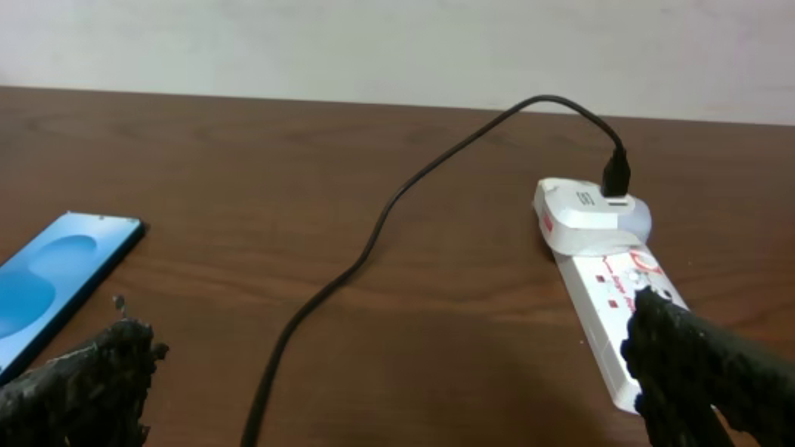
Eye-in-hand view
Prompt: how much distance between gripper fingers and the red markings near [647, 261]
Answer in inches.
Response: 11.9

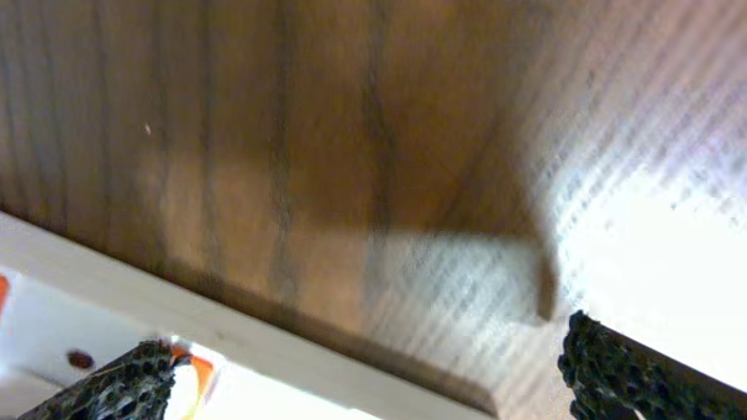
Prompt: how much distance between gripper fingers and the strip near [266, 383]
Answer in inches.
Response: 0.8

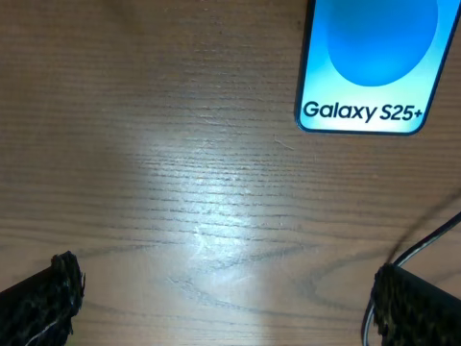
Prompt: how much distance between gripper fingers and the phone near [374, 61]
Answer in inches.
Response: 5.4

